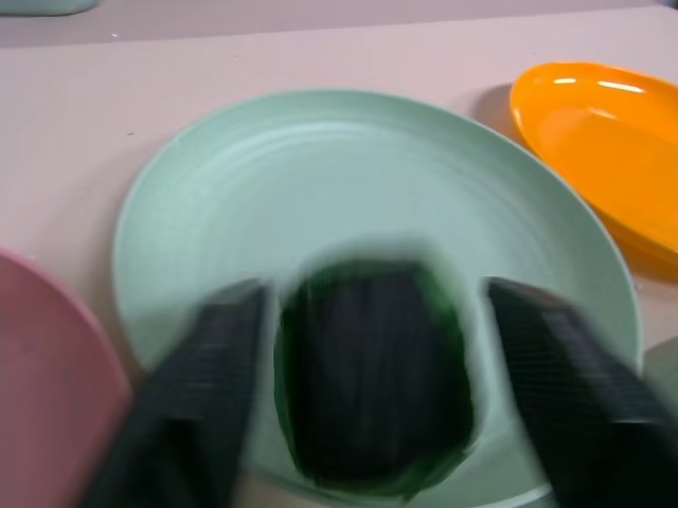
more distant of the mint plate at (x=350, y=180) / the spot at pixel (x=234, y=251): the mint plate at (x=350, y=180)
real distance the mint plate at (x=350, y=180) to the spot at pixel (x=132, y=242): 10.1 cm
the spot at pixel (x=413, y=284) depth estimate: 9.9 cm
